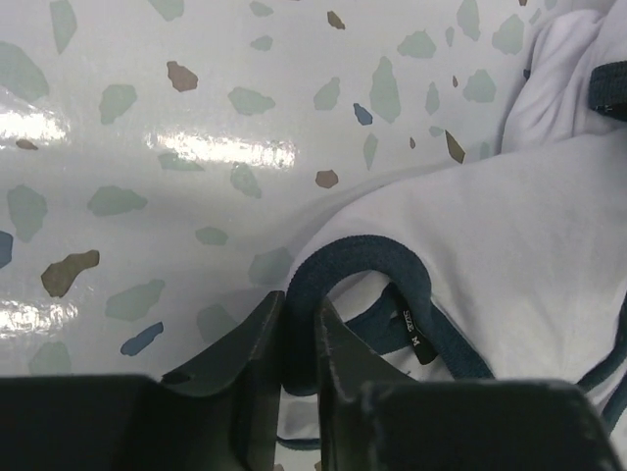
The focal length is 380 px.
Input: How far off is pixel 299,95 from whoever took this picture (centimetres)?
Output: 15 cm.
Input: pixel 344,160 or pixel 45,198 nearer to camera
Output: Pixel 45,198.
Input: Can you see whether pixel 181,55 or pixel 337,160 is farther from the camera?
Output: Pixel 337,160.
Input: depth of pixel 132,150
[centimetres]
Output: 13 cm.
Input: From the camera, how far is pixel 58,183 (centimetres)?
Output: 12 cm.
